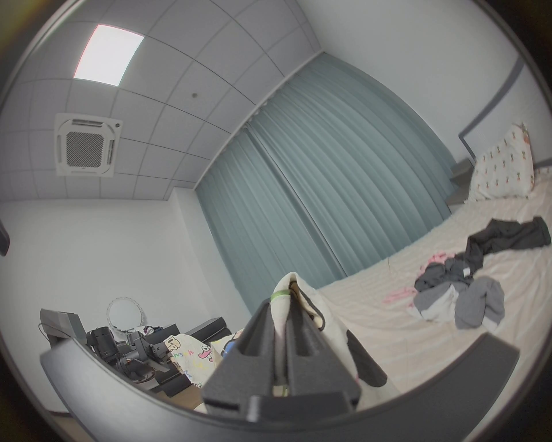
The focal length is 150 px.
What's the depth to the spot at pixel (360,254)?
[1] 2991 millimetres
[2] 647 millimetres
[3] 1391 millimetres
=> 3
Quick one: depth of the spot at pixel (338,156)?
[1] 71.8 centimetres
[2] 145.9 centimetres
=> 2
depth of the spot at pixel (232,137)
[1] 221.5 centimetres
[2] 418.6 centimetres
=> 1
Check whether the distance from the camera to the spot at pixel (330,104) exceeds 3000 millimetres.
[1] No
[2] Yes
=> 1
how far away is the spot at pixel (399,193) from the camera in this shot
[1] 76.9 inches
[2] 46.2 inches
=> 2
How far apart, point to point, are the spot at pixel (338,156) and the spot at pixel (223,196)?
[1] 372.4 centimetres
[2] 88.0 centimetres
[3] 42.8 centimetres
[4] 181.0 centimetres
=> 4
